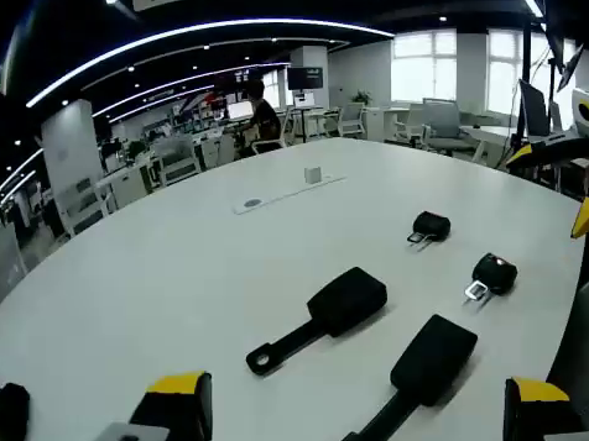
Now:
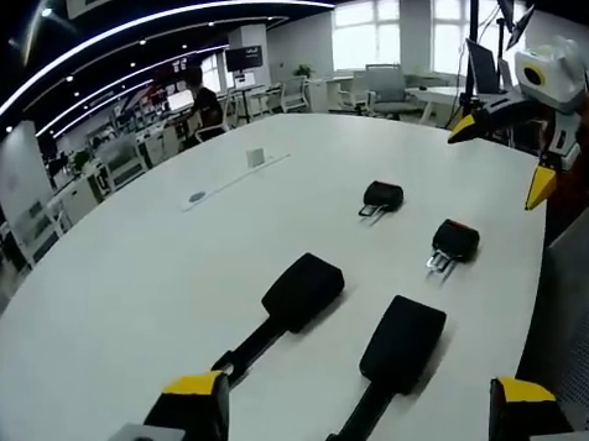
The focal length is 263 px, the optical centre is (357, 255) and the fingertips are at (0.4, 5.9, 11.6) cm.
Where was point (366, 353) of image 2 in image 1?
[398, 364]
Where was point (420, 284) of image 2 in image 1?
[457, 309]
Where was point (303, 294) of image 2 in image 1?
[347, 303]
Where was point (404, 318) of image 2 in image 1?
[438, 335]
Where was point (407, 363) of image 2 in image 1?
[435, 377]
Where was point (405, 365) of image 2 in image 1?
[432, 378]
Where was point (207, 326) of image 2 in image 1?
[248, 319]
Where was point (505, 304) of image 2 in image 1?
[534, 336]
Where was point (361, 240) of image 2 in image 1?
[408, 264]
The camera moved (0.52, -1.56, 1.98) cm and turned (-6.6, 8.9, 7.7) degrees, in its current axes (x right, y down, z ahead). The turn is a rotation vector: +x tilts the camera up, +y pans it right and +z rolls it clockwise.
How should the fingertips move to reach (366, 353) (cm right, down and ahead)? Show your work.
Match in image 1: (398, 364)
Lens distortion: small
Without the rotation = (398, 364) rotated by (6.6, -8.9, -7.7) degrees = (368, 325)
Parallax in y = 325 − 353 = -28 px
Pixels from centre = 325 − 255 = 70 px
Depth = (focal length × move down − pixels from centre × move ahead) ÷ parallax = (263 × (-1.56) − 70 × 1.98) ÷ (-28) = (-410.28 − 138.6) ÷ (-28) = -548.88 ÷ (-28) = 19.6 cm
Right of the camera ≈ 0.7 cm
Down from the camera ≈ 7.7 cm
From the fingertips = (right, down, depth) − fingertips = (0.7, 7.7, 19.6) − (0.4, 5.9, 11.6) = (0.3, 1.8, 8.0) cm
Is that point where the fingertips would close? no
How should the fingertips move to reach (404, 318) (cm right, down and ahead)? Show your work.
Match in image 1: (438, 335)
Lens distortion: too large to triangulate
Depth by eye ≈ 20.8 cm
Right of the camera = (x − centre x) × depth ÷ focal length = (404 − 357) × 20.8 ÷ 263 = 3.7 cm
Down from the camera = (y − centre y) × depth ÷ focal length = (318 − 255) × 20.8 ÷ 263 = 5.0 cm
From the fingertips = (right, down, depth) − fingertips = (3.7, 5.0, 20.8) − (0.4, 5.9, 11.6) = (3.3, -0.9, 9.2) cm
Is that point where the fingertips would close? no
